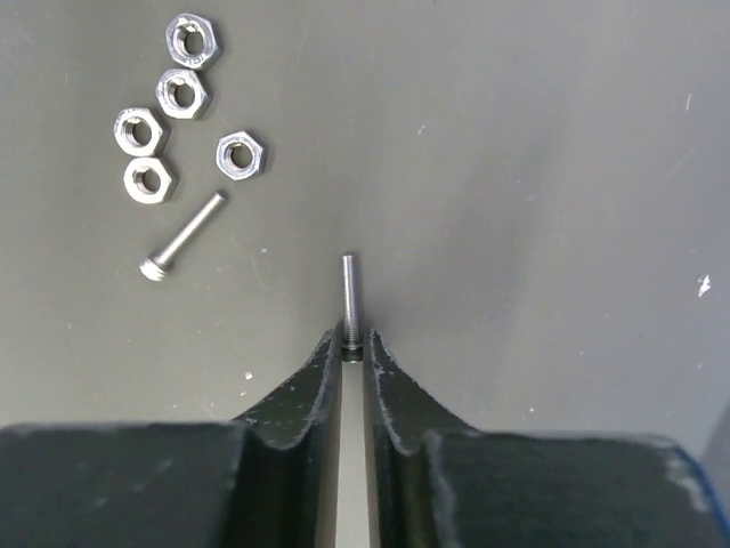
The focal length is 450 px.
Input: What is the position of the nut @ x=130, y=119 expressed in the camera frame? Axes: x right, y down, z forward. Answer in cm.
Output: (-6.9, -4.7, 13.1)
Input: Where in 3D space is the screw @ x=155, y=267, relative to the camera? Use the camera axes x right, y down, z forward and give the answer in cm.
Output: (-6.8, -0.3, 14.5)
